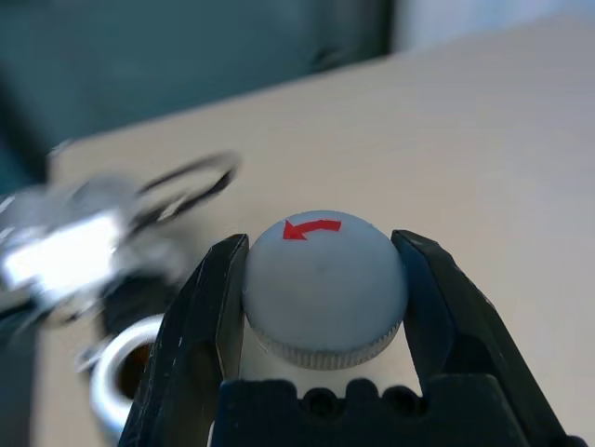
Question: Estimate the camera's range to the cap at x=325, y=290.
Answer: About 10.3 cm.

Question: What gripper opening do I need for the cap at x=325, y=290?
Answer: About 4.7 cm.

